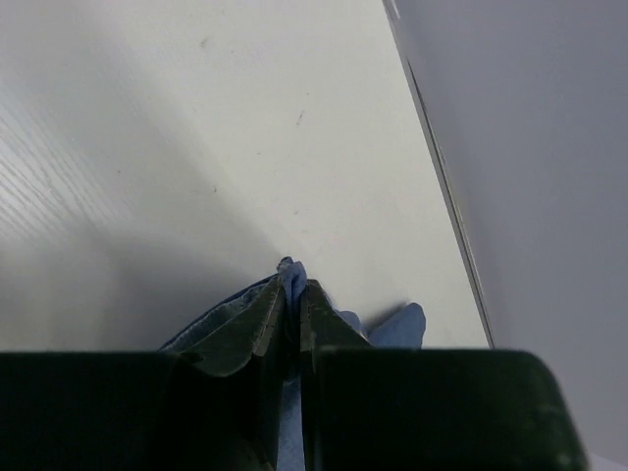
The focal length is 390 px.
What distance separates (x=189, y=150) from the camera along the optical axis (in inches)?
11.37

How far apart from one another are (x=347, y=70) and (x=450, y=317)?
0.42 meters

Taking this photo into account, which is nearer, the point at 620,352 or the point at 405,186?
the point at 405,186

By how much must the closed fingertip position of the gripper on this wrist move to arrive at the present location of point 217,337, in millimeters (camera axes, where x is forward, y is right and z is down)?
(-62, -16, 5)

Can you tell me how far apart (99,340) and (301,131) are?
24.2 cm

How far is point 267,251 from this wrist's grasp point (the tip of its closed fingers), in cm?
20.1

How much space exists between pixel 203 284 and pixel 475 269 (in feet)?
1.74

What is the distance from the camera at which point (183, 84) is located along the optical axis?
0.923 ft

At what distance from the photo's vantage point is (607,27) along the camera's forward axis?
362 mm

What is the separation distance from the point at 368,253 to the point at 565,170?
0.27 meters

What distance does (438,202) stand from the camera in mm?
556

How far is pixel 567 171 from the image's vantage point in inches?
18.57

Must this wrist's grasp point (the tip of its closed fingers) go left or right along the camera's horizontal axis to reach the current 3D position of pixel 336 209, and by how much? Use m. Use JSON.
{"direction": "right", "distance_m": 0.033}

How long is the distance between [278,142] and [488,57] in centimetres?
28.2

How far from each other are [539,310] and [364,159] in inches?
18.01

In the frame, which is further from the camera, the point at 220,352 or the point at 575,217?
the point at 575,217

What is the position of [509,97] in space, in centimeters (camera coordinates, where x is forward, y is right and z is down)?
(45.5, 24.0, -17.3)

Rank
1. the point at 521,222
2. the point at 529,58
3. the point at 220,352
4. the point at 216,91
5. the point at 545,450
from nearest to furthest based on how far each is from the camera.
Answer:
the point at 545,450, the point at 220,352, the point at 216,91, the point at 529,58, the point at 521,222

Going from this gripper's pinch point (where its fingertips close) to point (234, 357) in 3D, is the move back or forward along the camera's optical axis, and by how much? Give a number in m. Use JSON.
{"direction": "back", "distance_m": 0.076}

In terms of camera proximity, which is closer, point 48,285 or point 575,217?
point 48,285

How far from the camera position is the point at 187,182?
0.29 m

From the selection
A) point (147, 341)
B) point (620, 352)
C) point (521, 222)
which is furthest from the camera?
point (620, 352)

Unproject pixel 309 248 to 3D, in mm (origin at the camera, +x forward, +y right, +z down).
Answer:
(383, 0, 7)

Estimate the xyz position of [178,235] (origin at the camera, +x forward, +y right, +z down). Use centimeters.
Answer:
(28.6, -9.8, -0.5)

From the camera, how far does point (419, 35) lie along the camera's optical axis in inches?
18.44

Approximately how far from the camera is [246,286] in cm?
33.3

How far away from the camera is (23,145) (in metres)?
0.22
